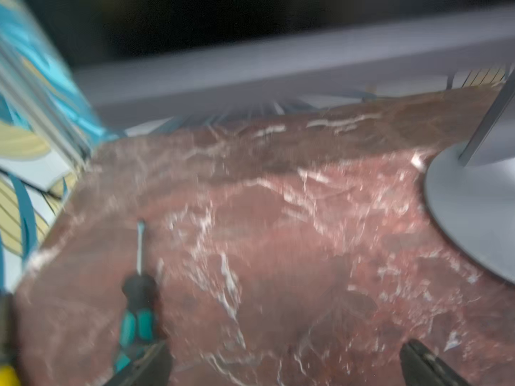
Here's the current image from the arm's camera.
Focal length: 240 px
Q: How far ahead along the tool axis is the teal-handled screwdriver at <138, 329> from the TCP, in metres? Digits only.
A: 0.066
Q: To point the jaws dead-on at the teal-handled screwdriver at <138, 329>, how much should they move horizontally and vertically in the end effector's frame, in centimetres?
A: left 11.3, then down 7.2
